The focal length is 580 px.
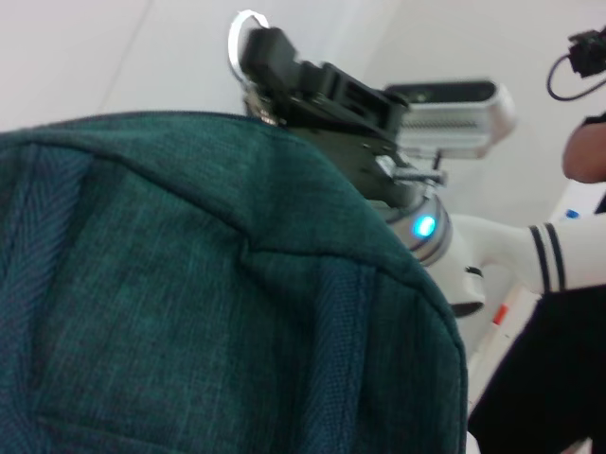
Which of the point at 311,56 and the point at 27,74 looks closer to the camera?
the point at 27,74

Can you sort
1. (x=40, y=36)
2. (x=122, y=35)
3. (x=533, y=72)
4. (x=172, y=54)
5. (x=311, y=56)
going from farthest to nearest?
(x=533, y=72)
(x=311, y=56)
(x=172, y=54)
(x=122, y=35)
(x=40, y=36)

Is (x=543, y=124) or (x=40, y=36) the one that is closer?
(x=40, y=36)

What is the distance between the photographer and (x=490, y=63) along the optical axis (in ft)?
4.92

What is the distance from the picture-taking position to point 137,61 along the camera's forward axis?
2.129ft

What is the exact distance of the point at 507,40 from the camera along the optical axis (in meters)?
1.49

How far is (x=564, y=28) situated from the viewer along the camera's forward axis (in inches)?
57.98

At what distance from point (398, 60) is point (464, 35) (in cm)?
17.8

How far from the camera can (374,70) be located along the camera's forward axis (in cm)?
151.5

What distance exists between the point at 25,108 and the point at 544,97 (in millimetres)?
1324

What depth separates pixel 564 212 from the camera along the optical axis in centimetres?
152.8

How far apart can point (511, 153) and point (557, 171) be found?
12.4 centimetres

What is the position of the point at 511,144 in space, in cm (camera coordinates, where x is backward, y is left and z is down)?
(-151.7, -56.0, -22.4)

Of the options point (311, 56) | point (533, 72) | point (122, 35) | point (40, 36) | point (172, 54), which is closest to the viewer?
point (40, 36)

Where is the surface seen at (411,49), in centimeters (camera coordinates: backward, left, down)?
(-150.6, -29.6, -46.8)

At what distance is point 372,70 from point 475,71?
26.5cm

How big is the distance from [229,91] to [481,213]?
901 millimetres

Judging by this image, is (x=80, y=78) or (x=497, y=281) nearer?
(x=80, y=78)

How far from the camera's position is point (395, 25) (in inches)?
59.13

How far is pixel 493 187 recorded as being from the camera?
60.36 inches

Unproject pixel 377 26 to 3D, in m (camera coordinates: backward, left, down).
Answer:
(-1.416, -0.195, -0.498)

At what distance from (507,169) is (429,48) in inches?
14.81

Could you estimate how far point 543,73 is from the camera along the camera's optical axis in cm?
148.8
